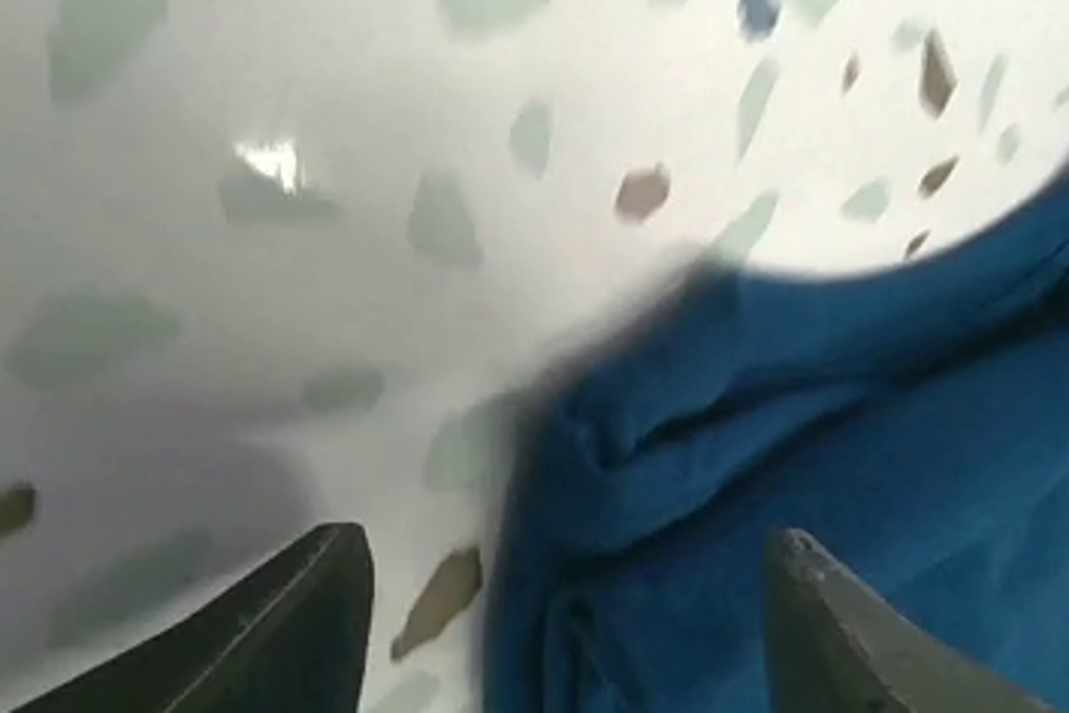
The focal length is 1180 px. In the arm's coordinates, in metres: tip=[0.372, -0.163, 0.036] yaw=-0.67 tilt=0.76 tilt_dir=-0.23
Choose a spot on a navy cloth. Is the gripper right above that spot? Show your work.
Navy cloth: at (958, 418)
Spot straight below the gripper: (439, 451)
Error right in the picture ≈ 0.099 m
Error up in the picture ≈ -0.026 m (measured in the arm's xy plane; from this camera angle, the point appears above the landing spot)
Picture right, in the arm's axes = (cos(yaw), sin(yaw)) = (cos(-0.67), sin(-0.67)) = (0.784, -0.621)
Picture up, in the arm's axes = (-sin(yaw), cos(yaw)) = (0.621, 0.784)
Move = error right × picture right + error up × picture up = 0.099 × (0.784, -0.621) + (-0.026) × (0.621, 0.784) = (0.061, -0.082) m
Goal = tip + move = (0.372, -0.163) + (0.061, -0.082) = (0.433, -0.245) m
Distance to move = √(0.061² + (-0.082)²) = 0.102 m
Lined up (within 0.02 m)? 0.102 ≥ 0.02, so no
